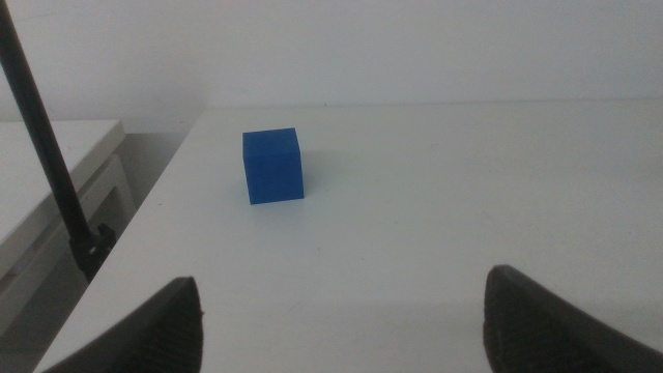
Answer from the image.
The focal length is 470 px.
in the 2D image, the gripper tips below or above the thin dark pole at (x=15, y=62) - Below
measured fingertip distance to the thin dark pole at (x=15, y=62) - 0.416m
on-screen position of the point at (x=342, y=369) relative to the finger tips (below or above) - Below
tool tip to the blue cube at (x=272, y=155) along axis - 0.303m
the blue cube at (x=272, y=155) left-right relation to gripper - Left
